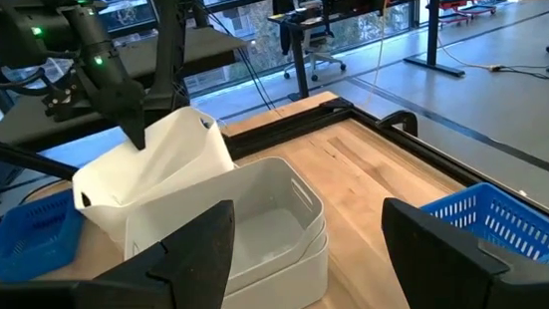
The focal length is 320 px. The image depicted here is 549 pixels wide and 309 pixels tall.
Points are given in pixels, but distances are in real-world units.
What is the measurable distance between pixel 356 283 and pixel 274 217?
0.147 m

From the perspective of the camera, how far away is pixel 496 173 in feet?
5.677

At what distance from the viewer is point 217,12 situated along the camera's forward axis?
129.92 inches

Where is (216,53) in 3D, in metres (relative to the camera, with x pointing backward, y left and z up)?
(-0.974, 0.173, 0.304)

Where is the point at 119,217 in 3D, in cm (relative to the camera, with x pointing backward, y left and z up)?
(-39.5, 18.9, -7.7)

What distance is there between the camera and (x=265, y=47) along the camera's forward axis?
11.606ft

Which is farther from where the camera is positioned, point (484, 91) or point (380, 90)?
point (380, 90)

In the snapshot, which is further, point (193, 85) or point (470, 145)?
point (193, 85)

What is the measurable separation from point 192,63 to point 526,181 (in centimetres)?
174.6

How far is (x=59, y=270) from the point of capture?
1.605 feet

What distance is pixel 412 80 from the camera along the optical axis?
299.1cm

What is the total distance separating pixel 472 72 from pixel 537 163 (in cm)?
144.7

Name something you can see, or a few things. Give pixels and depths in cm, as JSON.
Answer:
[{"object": "basket", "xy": [156, 166], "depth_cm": 50.9}]

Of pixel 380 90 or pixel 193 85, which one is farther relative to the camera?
pixel 193 85

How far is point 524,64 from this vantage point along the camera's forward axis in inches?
111.02

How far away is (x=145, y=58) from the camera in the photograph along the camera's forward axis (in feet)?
3.372

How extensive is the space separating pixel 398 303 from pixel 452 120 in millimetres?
2276

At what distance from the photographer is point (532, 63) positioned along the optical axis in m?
2.811
